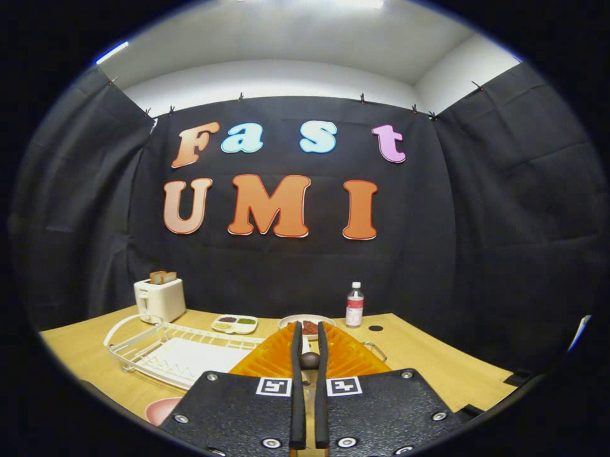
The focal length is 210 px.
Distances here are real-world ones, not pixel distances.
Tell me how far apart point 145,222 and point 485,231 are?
5.505 ft

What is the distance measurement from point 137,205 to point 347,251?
3.633 ft

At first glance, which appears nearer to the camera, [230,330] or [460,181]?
[230,330]

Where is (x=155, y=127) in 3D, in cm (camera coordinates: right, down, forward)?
(-93.8, -74.5, 90.2)

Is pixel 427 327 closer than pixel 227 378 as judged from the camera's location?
No

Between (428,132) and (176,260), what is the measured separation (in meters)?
1.61

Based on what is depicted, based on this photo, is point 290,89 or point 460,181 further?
point 290,89

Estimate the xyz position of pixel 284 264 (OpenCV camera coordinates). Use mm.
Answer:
(-84, 175, 858)

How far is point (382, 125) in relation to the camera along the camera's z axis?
38.99 inches

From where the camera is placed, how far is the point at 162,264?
820 millimetres

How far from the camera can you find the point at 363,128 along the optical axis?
3.206 feet

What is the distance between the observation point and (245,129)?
0.94 meters

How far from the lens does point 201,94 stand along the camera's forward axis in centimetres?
96.8

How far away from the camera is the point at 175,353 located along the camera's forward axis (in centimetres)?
34.6

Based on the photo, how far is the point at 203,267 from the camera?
0.83 meters

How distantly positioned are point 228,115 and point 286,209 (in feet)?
2.42

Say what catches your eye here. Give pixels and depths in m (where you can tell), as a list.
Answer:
- orange ribbed plastic basket (350,355)
- pink round plate (161,409)
- clear plastic bottle (354,304)
- white wire dish rack (175,352)
- small divided white tray (235,324): 0.625 m
- white toaster (159,299): 0.515 m

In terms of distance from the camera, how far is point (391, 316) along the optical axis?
742 mm
